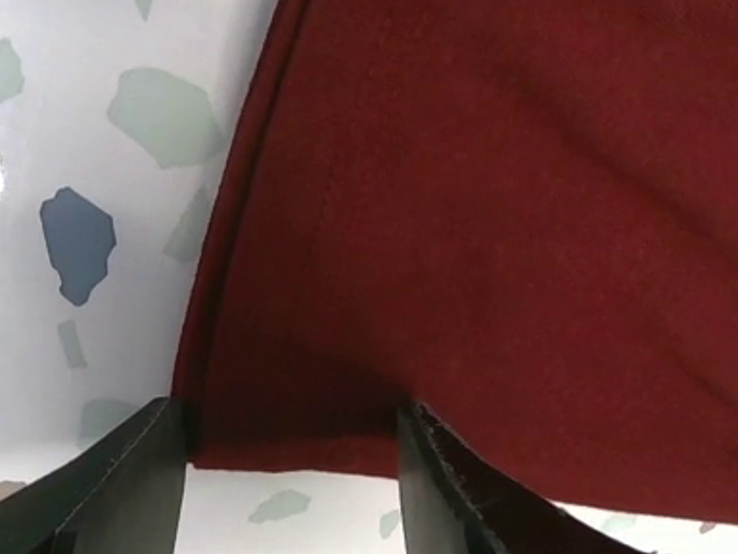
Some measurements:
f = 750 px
the surface at (x=639, y=413) distance to camera:
17.8 cm
depth reading for the surface at (x=733, y=211):
16.3 cm
farther one between the surface at (x=673, y=169) and the surface at (x=119, y=140):
the surface at (x=673, y=169)
